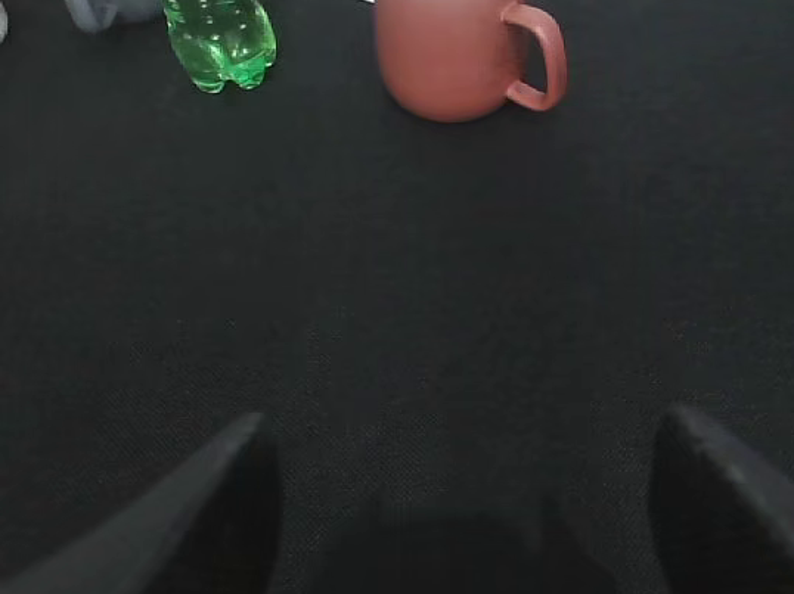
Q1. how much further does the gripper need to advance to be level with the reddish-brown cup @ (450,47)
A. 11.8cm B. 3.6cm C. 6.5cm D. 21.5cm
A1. D. 21.5cm

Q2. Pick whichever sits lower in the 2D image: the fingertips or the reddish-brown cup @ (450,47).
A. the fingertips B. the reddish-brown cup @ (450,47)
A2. A. the fingertips

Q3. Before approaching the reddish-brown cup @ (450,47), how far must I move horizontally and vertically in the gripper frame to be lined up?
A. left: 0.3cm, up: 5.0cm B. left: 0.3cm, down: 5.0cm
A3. A. left: 0.3cm, up: 5.0cm

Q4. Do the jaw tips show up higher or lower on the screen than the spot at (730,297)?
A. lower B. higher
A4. A. lower

